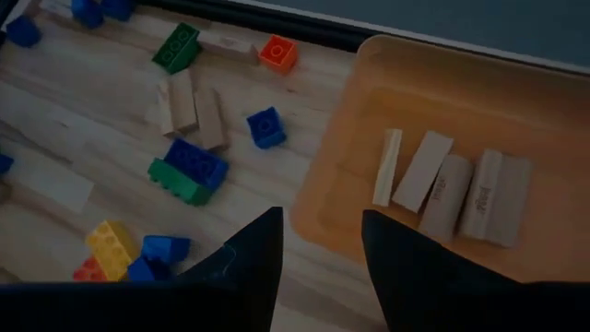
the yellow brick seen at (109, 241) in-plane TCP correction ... left: 21.2 centimeters and down: 12.9 centimeters
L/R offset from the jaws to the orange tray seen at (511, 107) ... right: 18.3 centimeters
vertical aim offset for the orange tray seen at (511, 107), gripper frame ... up: 1.2 centimeters
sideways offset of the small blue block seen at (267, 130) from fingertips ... left: 4.2 centimeters
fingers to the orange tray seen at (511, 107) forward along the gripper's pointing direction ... 17.6 centimeters
